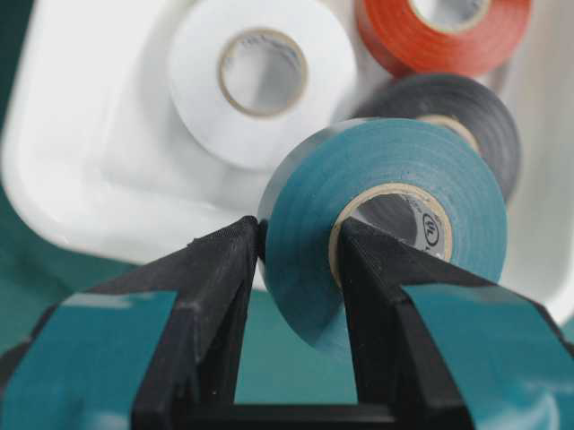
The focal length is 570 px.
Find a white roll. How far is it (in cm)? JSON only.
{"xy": [264, 69], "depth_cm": 24.6}
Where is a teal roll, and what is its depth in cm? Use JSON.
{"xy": [357, 156], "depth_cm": 13.5}
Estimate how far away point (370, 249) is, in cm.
11.1
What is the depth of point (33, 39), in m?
0.199
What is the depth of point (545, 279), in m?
0.221
